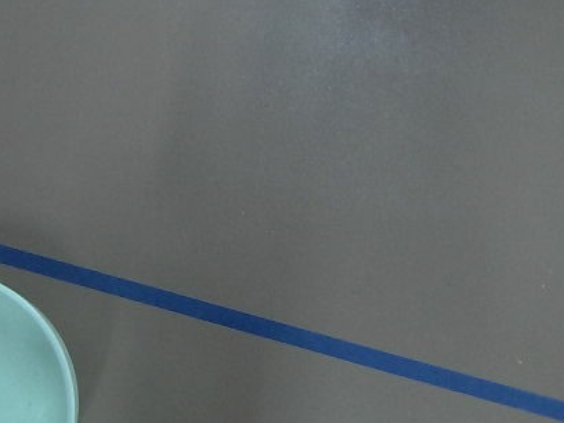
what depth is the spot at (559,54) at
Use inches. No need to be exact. 14 in
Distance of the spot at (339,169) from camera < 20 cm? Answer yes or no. no
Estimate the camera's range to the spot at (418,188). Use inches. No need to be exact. 14 in
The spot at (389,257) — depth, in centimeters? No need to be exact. 35 cm
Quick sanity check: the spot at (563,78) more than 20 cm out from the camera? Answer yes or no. yes
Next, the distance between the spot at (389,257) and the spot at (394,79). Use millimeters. 100 mm
